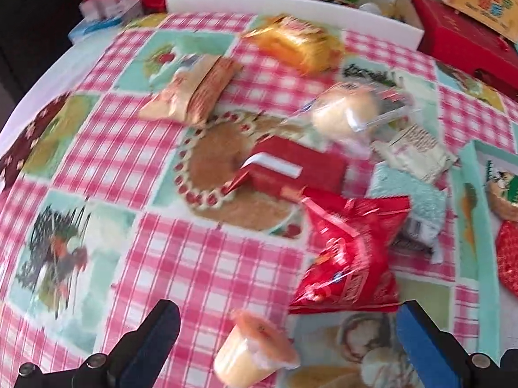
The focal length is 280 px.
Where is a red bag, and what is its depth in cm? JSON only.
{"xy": [351, 277], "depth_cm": 14.2}
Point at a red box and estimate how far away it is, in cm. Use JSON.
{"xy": [459, 41], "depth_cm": 31.9}
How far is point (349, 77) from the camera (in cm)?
26.4
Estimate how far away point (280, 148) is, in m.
0.191
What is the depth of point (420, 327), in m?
0.087
